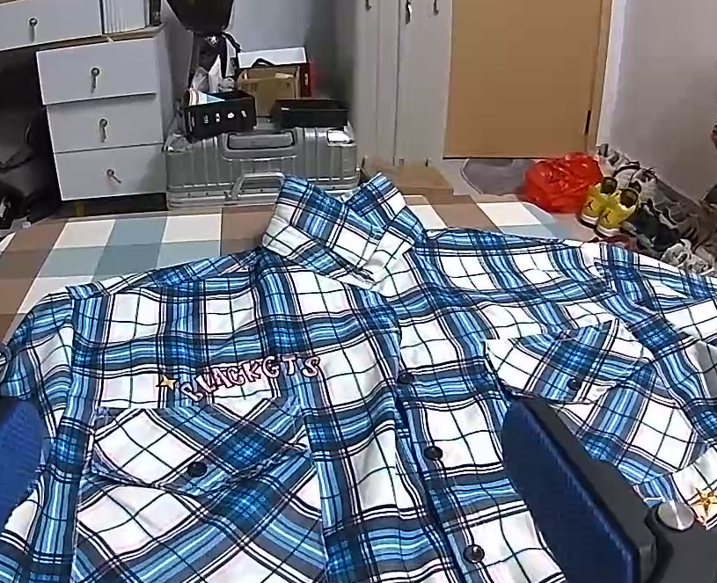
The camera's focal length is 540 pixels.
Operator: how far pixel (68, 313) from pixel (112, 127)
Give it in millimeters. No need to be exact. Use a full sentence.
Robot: From pixel (68, 313) to pixel (112, 127) it is 1108mm.
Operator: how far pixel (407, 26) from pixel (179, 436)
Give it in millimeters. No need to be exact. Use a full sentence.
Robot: From pixel (407, 26) to pixel (179, 436) it is 1278mm.
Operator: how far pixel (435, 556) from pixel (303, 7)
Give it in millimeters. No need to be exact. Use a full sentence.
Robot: From pixel (435, 556) to pixel (303, 7) it is 1755mm.
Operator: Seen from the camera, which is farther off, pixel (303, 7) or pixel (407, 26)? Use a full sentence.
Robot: Comparing pixel (303, 7) with pixel (407, 26), the object at greater depth is pixel (303, 7).
